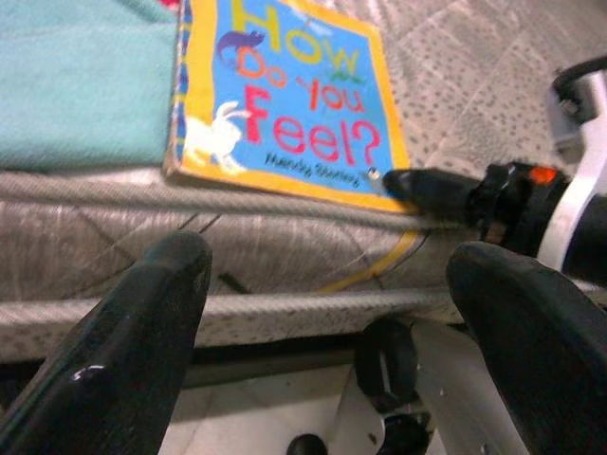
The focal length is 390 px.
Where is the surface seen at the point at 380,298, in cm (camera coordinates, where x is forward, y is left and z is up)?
(29.3, -5.5, -5.4)

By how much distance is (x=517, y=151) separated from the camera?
378 mm

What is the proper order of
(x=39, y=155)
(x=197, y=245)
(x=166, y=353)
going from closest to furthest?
(x=166, y=353)
(x=197, y=245)
(x=39, y=155)

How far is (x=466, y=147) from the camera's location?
0.344m

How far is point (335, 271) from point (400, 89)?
194mm

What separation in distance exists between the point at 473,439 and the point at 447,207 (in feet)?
0.555

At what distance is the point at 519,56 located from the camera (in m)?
0.516

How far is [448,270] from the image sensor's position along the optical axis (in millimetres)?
106

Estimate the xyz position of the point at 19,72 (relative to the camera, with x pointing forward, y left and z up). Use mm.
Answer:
(179, 134, 71)

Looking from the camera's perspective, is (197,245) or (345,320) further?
(345,320)

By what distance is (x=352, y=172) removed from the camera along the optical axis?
0.250 m

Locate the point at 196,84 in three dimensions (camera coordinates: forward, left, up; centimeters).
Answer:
(22.2, 6.4, 8.2)

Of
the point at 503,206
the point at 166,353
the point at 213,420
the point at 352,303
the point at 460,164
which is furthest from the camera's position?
the point at 213,420

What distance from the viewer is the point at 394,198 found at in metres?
0.258

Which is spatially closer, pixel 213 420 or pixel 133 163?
pixel 133 163

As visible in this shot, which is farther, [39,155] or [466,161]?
[466,161]

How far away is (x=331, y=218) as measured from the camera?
23.0 centimetres

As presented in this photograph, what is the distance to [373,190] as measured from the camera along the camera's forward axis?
0.253 m

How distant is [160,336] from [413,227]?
216 mm

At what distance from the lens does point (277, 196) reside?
0.213 meters

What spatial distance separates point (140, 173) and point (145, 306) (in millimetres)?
143

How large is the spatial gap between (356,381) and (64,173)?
33.8 cm

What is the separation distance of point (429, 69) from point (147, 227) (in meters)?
0.328
